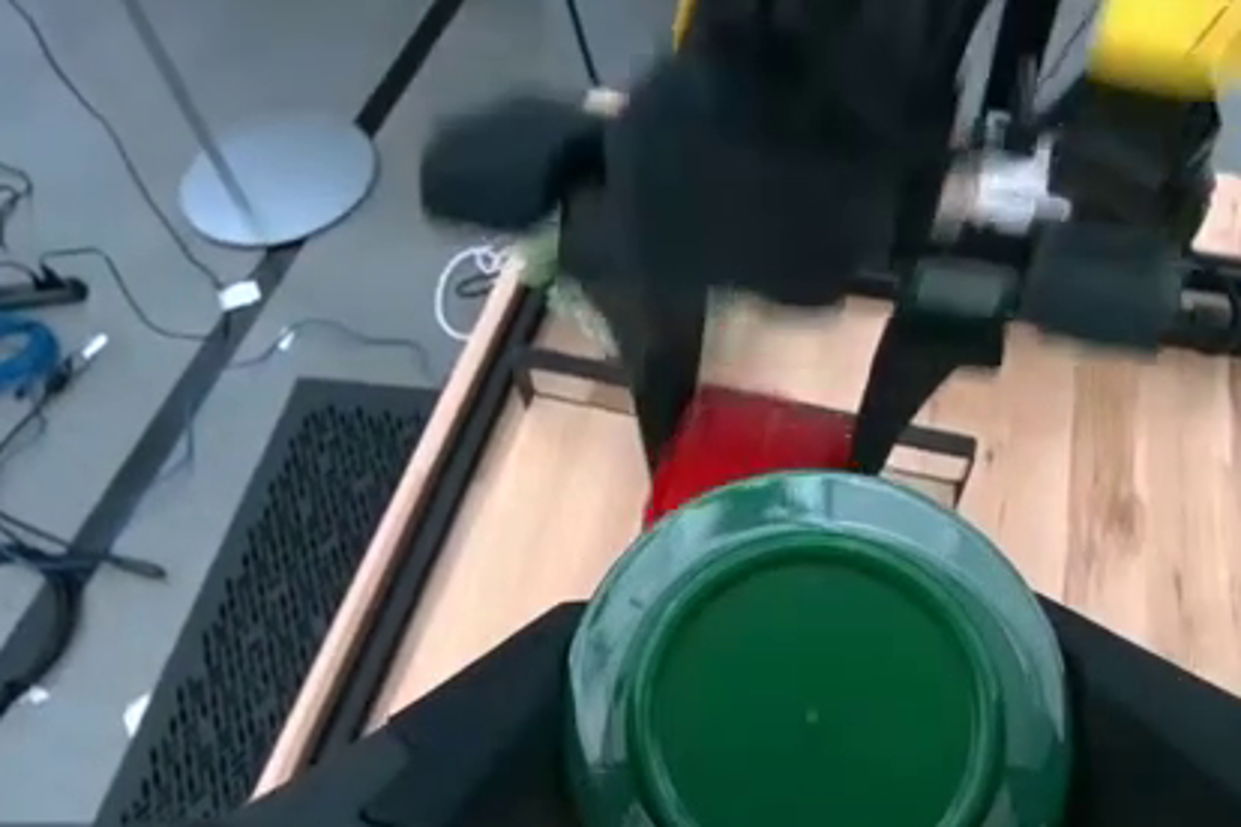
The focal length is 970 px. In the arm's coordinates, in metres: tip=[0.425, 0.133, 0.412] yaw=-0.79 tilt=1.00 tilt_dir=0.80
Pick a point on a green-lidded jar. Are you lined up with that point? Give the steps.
Green-lidded jar: at (813, 720)
Going straight down, the gripper lands at: (798, 651)
Gap right in the picture ≈ 0.000 m
Gap up in the picture ≈ -0.018 m
Picture right, in the arm's axes = (cos(yaw), sin(yaw)) = (cos(-0.79), sin(-0.79)) = (0.704, -0.710)
Picture up, in the arm's axes = (-sin(yaw), cos(yaw)) = (0.710, 0.704)
Move = gap right * picture right + gap up * picture up = 0.000 * (0.704, -0.710) + (-0.018) * (0.710, 0.704) = (-0.013, -0.013) m
Target = tip + move = (0.425, 0.133) + (-0.013, -0.013) = (0.412, 0.120) m
Length of the move = sqrt((-0.013)^2 + (-0.013)^2) = 0.018 m
Lined up (within 0.02 m)? 0.018 < 0.02, so yes
